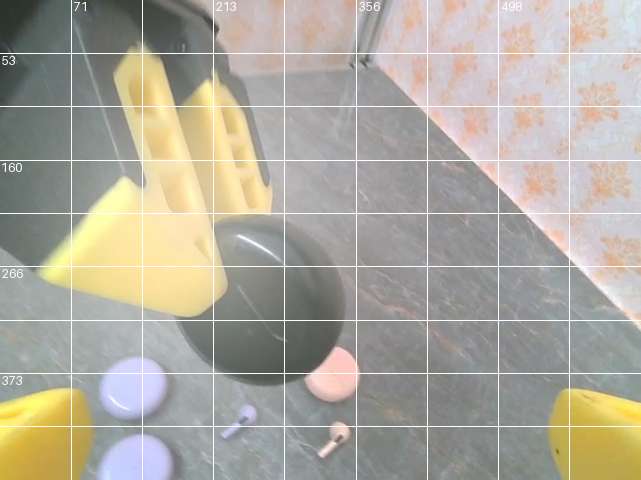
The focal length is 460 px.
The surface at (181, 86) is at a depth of 13.9 cm.
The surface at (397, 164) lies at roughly 65.3 cm from the camera.
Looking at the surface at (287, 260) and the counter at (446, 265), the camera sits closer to the surface at (287, 260).
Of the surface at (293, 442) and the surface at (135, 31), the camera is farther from the surface at (293, 442).
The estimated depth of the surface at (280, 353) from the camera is 12.3 cm.
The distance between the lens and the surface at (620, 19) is 51.4 cm.
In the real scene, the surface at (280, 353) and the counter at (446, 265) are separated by 44.6 cm, point to point.
